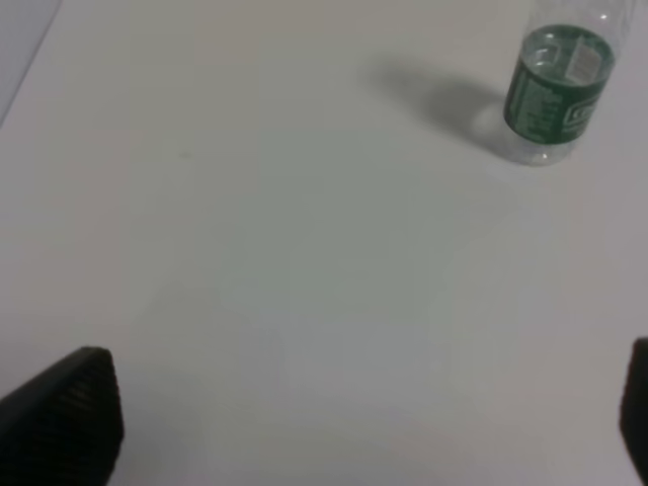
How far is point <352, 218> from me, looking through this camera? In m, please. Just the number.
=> 0.425
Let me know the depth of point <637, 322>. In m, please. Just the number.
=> 0.373
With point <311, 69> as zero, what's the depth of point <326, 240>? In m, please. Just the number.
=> -0.106
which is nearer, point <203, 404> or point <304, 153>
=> point <203, 404>
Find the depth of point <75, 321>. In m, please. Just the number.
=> 0.377
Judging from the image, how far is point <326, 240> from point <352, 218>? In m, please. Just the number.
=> 0.026
